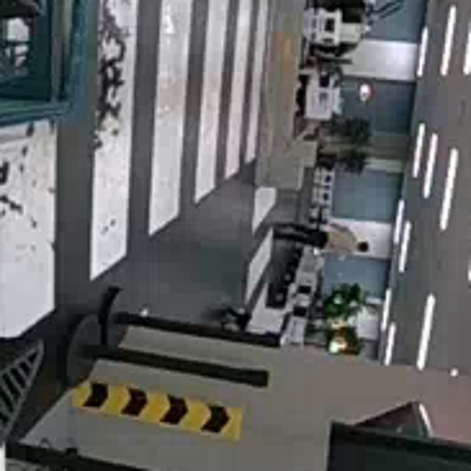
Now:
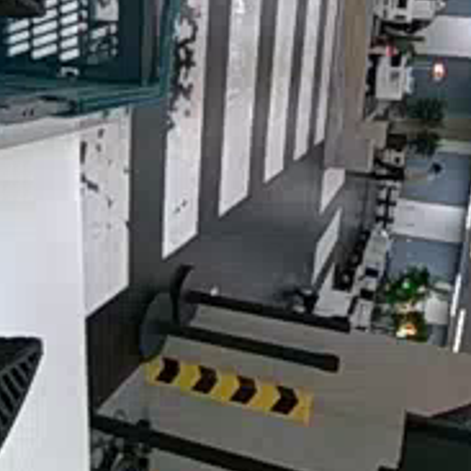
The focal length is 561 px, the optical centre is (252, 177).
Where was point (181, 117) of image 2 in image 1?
[109, 135]
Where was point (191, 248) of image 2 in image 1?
[120, 269]
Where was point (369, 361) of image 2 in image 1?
[298, 375]
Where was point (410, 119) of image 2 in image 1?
[339, 138]
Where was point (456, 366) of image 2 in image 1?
[381, 375]
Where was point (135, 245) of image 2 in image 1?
[61, 267]
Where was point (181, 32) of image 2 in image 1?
[109, 51]
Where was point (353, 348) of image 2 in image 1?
[283, 363]
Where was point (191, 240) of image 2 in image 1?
[120, 261]
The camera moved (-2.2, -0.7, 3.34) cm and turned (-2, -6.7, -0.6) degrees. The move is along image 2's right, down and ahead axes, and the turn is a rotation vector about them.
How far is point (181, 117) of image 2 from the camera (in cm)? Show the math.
In image 1: (109, 135)
Lens distortion: small
Without the rotation = (109, 135) rotated by (2, 6.7, 0.6) degrees = (177, 115)
Shift in x = 177 − 181 = -4 px, too small to triangulate
Depth by eye ≈ 264.0 cm
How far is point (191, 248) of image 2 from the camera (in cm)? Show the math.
In image 1: (120, 269)
Lens distortion: small
Without the rotation = (120, 269) rotated by (2, 6.7, 0.6) degrees = (187, 246)
Shift in x = 187 − 191 = -4 px, too small to triangulate
Depth by eye ≈ 303.3 cm
